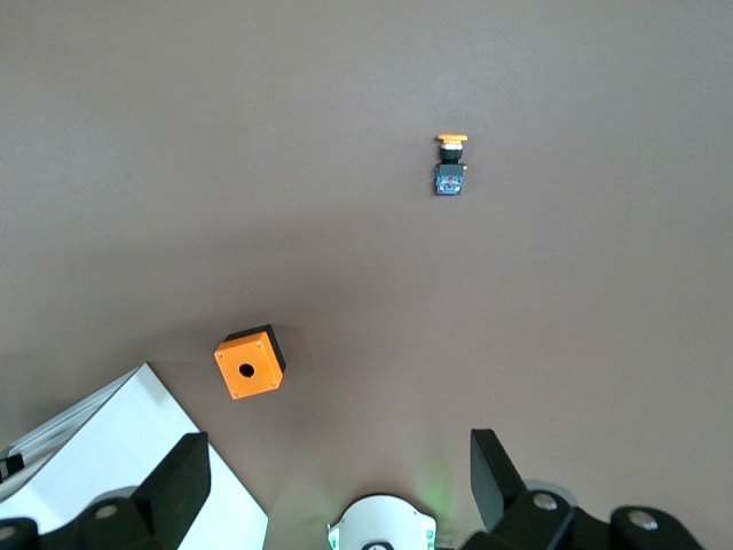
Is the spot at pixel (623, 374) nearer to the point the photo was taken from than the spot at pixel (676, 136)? Nope
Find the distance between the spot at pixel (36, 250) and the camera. ~65.1 centimetres
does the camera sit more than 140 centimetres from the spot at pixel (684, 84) Nope
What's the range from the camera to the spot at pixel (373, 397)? ~71.2 centimetres
